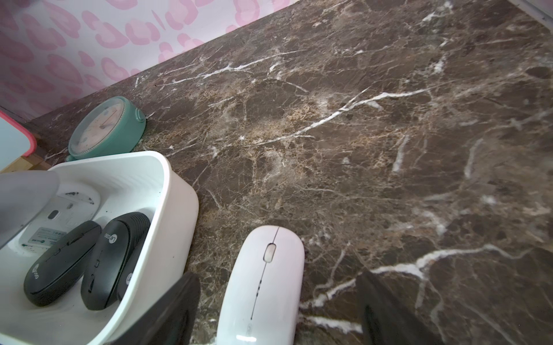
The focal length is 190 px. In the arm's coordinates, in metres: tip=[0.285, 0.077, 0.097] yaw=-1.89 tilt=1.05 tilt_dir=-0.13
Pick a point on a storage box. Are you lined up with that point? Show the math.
Storage box: pixel (135, 181)
Where the gripper would land if it went straight down: (303, 291)
Error right in the picture: about -0.214 m
Error up in the picture: about 0.120 m
Picture right, in the arm's axes = (cos(yaw), sin(yaw)) = (cos(-1.89), sin(-1.89)) = (-0.314, -0.949)
Picture up, in the arm's axes = (-sin(yaw), cos(yaw)) = (0.949, -0.314)
Move = error right * picture right + error up * picture up = -0.214 * (-0.314, -0.949) + 0.120 * (0.949, -0.314) = (0.181, 0.165) m
Goal = tip + move = (0.285, 0.077) + (0.181, 0.165) = (0.466, 0.242) m
Length of the move = sqrt(0.181^2 + 0.165^2) = 0.245 m
Lined up (within 0.02 m)? 0.245 >= 0.02, so no
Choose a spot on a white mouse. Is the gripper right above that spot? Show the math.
White mouse: pixel (258, 316)
Where the gripper would land if it went straight down: (303, 291)
Error right in the picture: about -0.031 m
Error up in the picture: about -0.015 m
Picture right, in the arm's axes = (cos(yaw), sin(yaw)) = (cos(-1.89), sin(-1.89)) = (-0.314, -0.949)
Picture up, in the arm's axes = (-sin(yaw), cos(yaw)) = (0.949, -0.314)
Move = error right * picture right + error up * picture up = -0.031 * (-0.314, -0.949) + (-0.015) * (0.949, -0.314) = (-0.005, 0.034) m
Goal = tip + move = (0.285, 0.077) + (-0.005, 0.034) = (0.280, 0.111) m
Length of the move = sqrt((-0.005)^2 + 0.034^2) = 0.034 m
Lined up (within 0.02 m)? 0.034 >= 0.02, so no
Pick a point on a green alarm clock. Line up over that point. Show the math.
Green alarm clock: pixel (108, 132)
Where the gripper would land if it went straight down: (303, 291)
Error right in the picture: about -0.298 m
Error up in the picture: about 0.210 m
Picture right, in the arm's axes = (cos(yaw), sin(yaw)) = (cos(-1.89), sin(-1.89)) = (-0.314, -0.949)
Picture up, in the arm's axes = (-sin(yaw), cos(yaw)) = (0.949, -0.314)
Move = error right * picture right + error up * picture up = -0.298 * (-0.314, -0.949) + 0.210 * (0.949, -0.314) = (0.293, 0.217) m
Goal = tip + move = (0.285, 0.077) + (0.293, 0.217) = (0.578, 0.294) m
Length of the move = sqrt(0.293^2 + 0.217^2) = 0.365 m
Lined up to begin with (within 0.02 m)? 0.365 >= 0.02, so no
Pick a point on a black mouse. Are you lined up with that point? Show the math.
Black mouse: pixel (125, 229)
Where the gripper would land if it went straight down: (303, 291)
Error right in the picture: about -0.192 m
Error up in the picture: about 0.056 m
Picture right, in the arm's axes = (cos(yaw), sin(yaw)) = (cos(-1.89), sin(-1.89)) = (-0.314, -0.949)
Picture up, in the arm's axes = (-sin(yaw), cos(yaw)) = (0.949, -0.314)
Move = error right * picture right + error up * picture up = -0.192 * (-0.314, -0.949) + 0.056 * (0.949, -0.314) = (0.113, 0.165) m
Goal = tip + move = (0.285, 0.077) + (0.113, 0.165) = (0.398, 0.242) m
Length of the move = sqrt(0.113^2 + 0.165^2) = 0.200 m
Lined up (within 0.02 m)? 0.200 >= 0.02, so no
